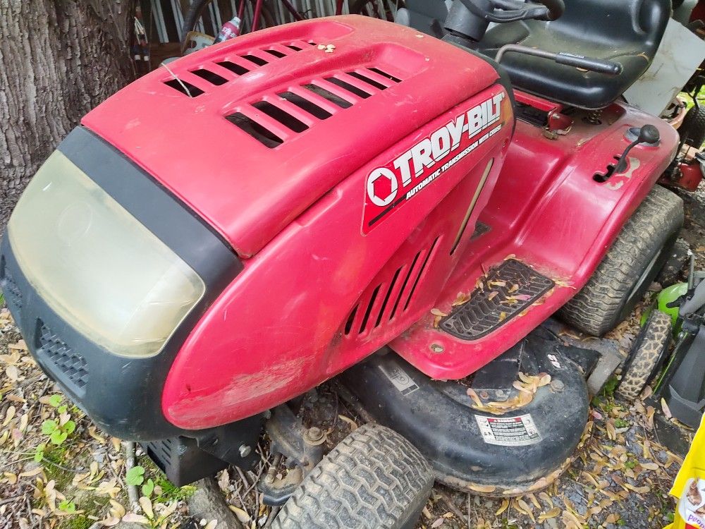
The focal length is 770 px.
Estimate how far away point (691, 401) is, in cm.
186.4
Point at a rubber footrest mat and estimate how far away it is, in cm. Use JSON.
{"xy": [497, 300], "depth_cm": 168.2}
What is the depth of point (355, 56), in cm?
138.5
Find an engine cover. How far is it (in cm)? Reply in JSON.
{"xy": [285, 117], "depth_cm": 127.2}
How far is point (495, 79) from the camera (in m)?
1.431
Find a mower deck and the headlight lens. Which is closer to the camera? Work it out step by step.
Mower deck: pixel (486, 433), depth ≈ 152.8 cm
Headlight lens: pixel (99, 262), depth ≈ 113.3 cm
Comparison: 113.3 < 152.8
Closer: headlight lens
